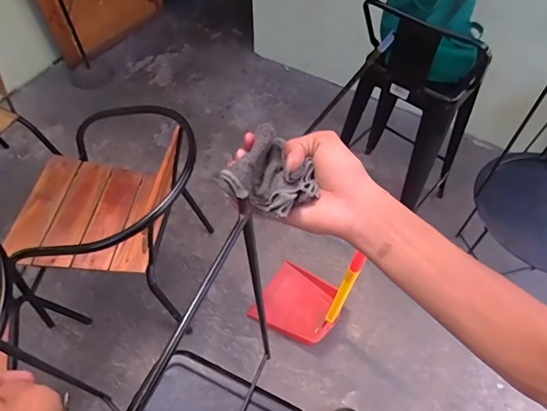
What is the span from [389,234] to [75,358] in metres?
1.47

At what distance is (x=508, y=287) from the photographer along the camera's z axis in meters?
0.36

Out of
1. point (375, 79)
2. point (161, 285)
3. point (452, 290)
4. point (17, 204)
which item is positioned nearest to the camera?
point (452, 290)

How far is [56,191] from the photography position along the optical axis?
1321 millimetres

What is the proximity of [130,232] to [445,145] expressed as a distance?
1.28 metres

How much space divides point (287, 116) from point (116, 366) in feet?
4.46

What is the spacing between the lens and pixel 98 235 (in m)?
1.26

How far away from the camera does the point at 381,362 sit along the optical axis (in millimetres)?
1443

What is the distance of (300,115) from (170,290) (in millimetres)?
1118

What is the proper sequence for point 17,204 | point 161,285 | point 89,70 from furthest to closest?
point 89,70, point 17,204, point 161,285

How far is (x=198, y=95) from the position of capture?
223.2cm

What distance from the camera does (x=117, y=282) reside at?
1.60 m

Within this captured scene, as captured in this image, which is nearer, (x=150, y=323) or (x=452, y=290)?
(x=452, y=290)

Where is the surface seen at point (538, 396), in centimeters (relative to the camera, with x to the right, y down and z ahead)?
(23.2, 16.7, 35.6)

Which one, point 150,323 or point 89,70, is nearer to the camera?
point 150,323

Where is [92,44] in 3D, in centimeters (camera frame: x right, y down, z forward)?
(-104.3, -92.9, 234.6)

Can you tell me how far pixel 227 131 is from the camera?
2.11 m

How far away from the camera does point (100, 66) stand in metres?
2.23

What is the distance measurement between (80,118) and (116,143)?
1.483ft

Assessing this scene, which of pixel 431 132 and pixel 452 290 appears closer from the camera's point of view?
pixel 452 290

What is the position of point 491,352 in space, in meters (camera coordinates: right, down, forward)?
(0.191, 0.129, 0.357)

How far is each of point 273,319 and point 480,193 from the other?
818 millimetres

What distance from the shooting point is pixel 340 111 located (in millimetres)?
2142
